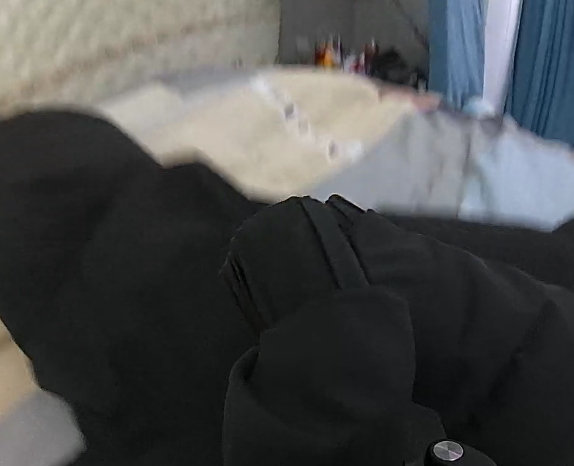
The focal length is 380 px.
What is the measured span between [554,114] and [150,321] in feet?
6.088

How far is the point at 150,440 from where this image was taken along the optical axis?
0.141 metres

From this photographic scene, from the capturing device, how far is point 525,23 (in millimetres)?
1266

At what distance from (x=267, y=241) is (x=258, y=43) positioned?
85.2 cm

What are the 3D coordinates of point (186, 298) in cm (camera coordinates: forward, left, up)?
(16.9, 4.7, -2.9)

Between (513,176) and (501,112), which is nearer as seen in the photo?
(513,176)

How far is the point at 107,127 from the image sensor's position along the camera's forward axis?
298 mm

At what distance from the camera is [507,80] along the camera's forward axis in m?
1.376

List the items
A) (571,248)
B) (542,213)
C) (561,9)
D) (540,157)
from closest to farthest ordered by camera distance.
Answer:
1. (571,248)
2. (542,213)
3. (540,157)
4. (561,9)

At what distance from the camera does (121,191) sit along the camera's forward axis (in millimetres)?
223

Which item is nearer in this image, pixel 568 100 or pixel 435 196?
pixel 435 196

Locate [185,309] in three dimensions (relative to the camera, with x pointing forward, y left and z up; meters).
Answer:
(0.166, 0.047, -0.033)

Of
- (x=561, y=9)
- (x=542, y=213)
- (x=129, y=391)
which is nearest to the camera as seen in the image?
(x=129, y=391)

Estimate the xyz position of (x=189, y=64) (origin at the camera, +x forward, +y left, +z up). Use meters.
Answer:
(0.698, 0.206, 0.338)

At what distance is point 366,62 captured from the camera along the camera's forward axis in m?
0.987

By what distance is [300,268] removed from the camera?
0.314ft

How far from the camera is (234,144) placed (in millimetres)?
411

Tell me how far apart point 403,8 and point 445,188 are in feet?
2.955

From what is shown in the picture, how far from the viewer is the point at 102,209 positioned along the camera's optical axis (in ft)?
0.693

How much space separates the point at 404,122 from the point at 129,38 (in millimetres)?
497

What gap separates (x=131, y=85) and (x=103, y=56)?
0.083 meters

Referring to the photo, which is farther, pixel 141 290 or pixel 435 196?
pixel 435 196

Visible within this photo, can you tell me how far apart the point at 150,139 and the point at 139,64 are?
34.7 centimetres
